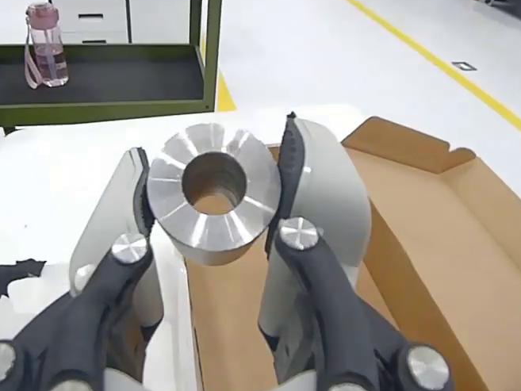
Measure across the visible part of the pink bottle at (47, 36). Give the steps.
True span ≈ 22.3 cm
Endpoints: (47, 2), (47, 86)
Span in pixels = 86 − 2 = 84 px
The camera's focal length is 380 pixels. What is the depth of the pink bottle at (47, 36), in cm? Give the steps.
Depth = focal length × true span / span in pixels = 380 × 22.3 / 84 = 100.9 cm
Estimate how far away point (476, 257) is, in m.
0.410
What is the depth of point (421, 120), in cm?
165.0
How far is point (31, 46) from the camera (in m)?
0.992
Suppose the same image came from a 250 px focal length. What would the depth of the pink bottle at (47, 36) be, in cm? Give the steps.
Depth = focal length × true span / span in pixels = 250 × 22.3 / 84 = 66.4 cm
